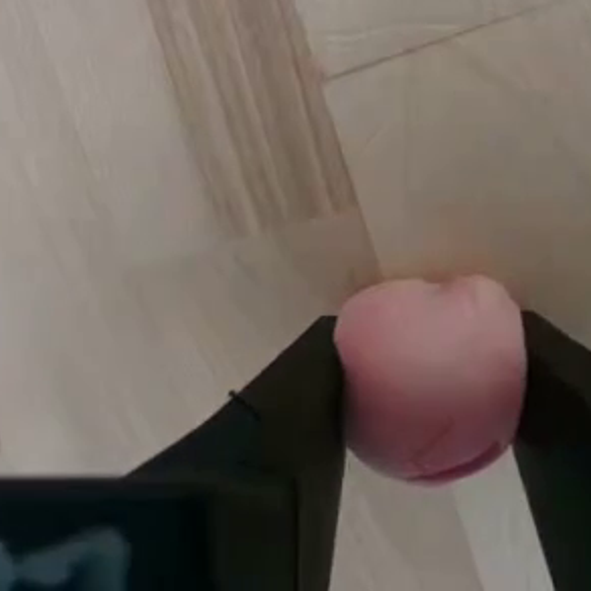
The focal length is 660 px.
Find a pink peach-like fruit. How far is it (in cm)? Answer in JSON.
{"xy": [432, 373], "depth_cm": 8.7}
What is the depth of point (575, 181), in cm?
9.8
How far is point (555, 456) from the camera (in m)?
0.08
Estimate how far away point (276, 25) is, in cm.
10.2
